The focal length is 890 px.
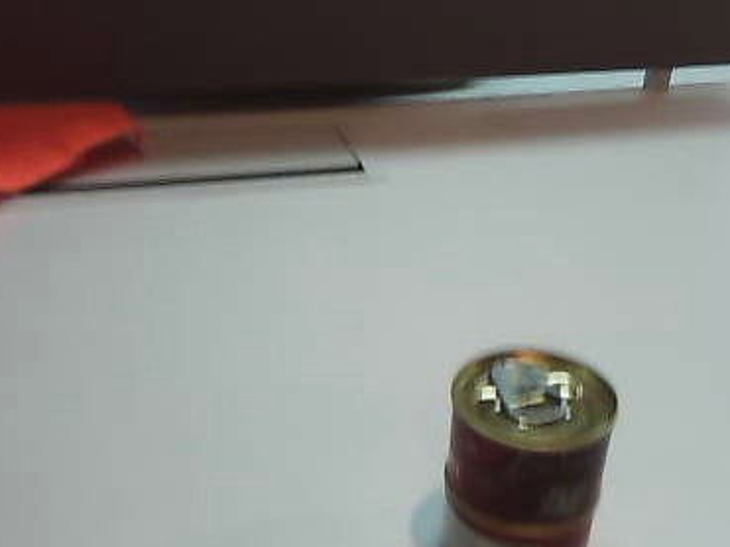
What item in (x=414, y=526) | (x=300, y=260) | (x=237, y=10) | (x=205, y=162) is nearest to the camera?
(x=414, y=526)

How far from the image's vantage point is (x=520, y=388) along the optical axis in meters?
0.285

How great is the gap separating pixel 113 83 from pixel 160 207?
16.2 cm

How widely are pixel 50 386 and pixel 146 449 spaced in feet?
0.217

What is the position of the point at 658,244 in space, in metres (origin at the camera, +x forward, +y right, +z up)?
(0.544, 0.182, 0.018)

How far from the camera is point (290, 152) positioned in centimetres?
66.2

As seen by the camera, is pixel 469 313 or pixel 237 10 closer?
pixel 469 313

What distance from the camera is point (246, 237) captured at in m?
0.543

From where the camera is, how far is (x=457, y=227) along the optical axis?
22.12 inches

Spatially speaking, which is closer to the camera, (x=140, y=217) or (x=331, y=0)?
(x=140, y=217)

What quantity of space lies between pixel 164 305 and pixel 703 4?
55.9 centimetres

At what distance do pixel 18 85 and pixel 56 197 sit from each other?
0.450 feet

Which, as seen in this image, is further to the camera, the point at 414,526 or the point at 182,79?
the point at 182,79

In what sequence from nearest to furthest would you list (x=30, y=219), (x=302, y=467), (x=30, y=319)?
(x=302, y=467) < (x=30, y=319) < (x=30, y=219)

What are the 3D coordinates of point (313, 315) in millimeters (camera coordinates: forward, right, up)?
(466, -26, -22)

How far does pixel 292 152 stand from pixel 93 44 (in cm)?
15.9

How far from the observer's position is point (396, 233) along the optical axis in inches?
21.73

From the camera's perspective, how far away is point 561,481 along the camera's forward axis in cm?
26.7

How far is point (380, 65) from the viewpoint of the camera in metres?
0.733

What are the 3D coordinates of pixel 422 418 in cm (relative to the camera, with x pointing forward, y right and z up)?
(39.1, 2.5, -6.4)

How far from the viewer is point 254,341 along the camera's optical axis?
0.445 m

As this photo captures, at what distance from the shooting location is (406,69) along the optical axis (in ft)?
2.431

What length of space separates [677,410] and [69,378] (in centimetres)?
27.7
